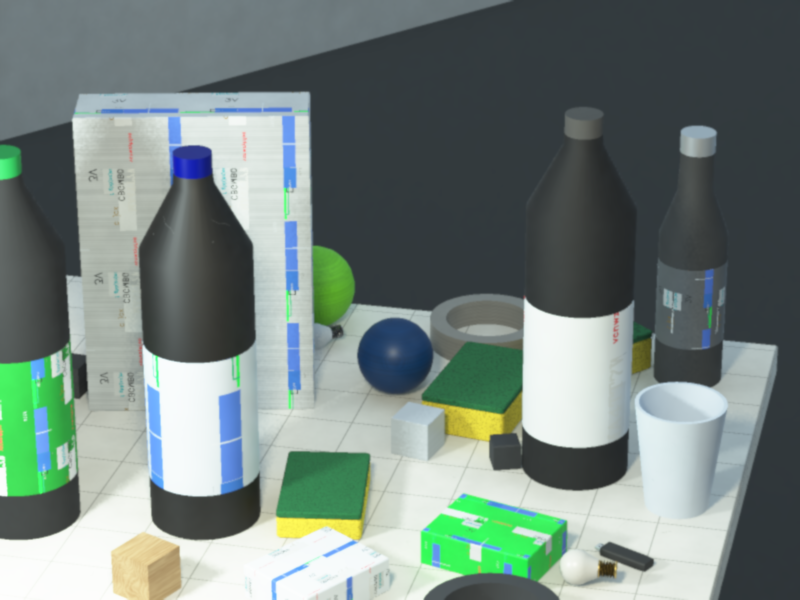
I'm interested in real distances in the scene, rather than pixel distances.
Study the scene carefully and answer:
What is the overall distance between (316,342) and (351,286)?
0.070 meters

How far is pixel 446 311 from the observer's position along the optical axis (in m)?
2.429

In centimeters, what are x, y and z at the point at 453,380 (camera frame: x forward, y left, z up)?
(227.6, -4.6, -6.9)

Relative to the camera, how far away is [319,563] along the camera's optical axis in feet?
6.587

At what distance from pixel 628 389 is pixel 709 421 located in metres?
0.099

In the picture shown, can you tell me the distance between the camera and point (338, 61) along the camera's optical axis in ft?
17.894

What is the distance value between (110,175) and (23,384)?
24.2 cm

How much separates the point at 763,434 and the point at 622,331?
6.122 ft

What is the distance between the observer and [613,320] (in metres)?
2.114

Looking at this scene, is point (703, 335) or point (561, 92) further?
point (561, 92)

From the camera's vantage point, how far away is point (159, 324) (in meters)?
2.029

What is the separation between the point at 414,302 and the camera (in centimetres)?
437.8

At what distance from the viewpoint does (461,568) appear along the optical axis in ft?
6.710

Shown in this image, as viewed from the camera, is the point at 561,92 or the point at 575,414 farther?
the point at 561,92

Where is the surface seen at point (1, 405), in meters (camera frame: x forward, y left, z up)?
(2.048, 0.307, -0.081)

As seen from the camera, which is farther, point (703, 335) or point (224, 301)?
point (703, 335)

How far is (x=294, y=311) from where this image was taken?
226.4cm

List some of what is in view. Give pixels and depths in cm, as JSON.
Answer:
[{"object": "bottle", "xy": [578, 314], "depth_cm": 210.3}, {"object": "bulb", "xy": [326, 334], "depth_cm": 240.4}]
